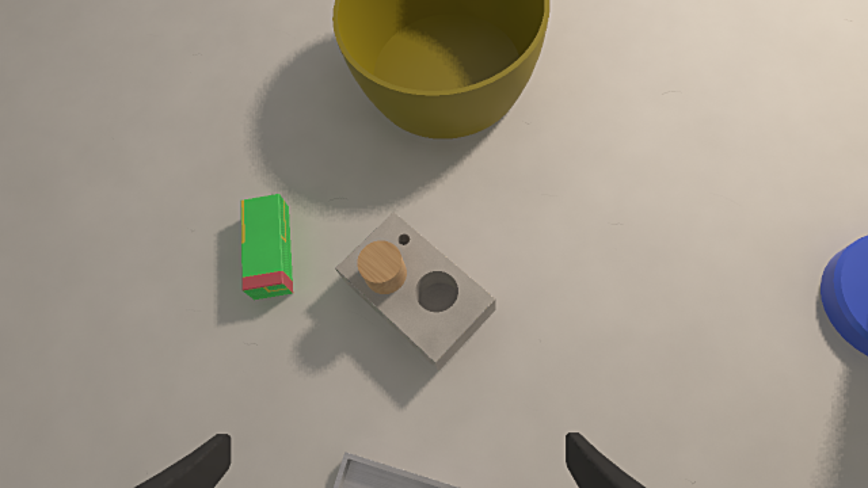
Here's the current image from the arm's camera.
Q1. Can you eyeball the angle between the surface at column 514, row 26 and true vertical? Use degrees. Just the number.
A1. 16

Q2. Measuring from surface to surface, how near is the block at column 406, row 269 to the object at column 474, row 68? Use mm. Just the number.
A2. 73

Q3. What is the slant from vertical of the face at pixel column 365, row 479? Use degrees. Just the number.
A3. 90

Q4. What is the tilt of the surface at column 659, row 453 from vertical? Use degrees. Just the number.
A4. 90

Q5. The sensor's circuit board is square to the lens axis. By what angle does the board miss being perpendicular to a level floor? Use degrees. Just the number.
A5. 67

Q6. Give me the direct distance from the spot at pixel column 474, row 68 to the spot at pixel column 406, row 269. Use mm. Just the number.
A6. 201

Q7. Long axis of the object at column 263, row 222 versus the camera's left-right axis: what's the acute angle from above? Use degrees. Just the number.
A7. 82

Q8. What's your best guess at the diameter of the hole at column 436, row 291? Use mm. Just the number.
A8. 30

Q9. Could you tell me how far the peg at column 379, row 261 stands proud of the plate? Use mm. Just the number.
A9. 25

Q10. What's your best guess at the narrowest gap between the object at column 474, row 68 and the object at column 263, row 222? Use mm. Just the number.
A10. 102

